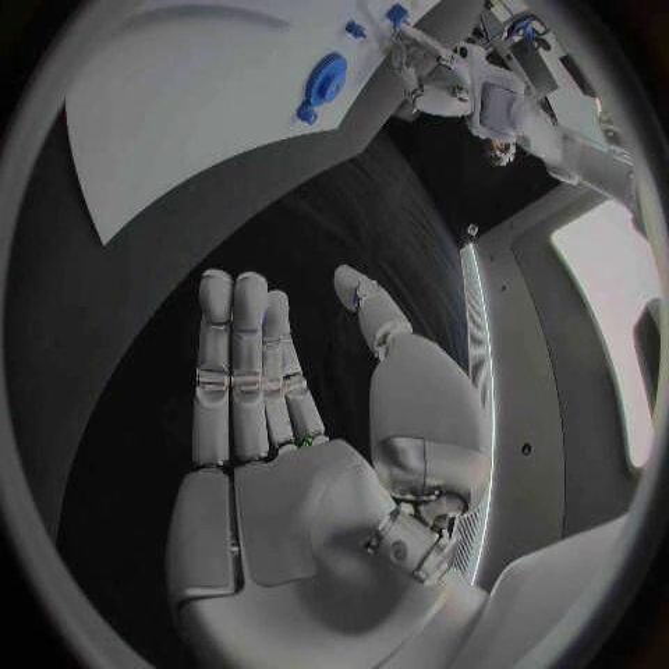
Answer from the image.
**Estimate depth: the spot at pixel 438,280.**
It's 1600 mm away.

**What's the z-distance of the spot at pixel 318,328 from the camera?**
704 mm, roughly.

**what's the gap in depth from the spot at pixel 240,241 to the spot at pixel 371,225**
499 mm, approximately.

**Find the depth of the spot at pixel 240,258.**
Around 584 mm.

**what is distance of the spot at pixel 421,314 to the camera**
Depth: 1201 mm.

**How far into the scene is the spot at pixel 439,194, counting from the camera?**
I'd say 2473 mm.

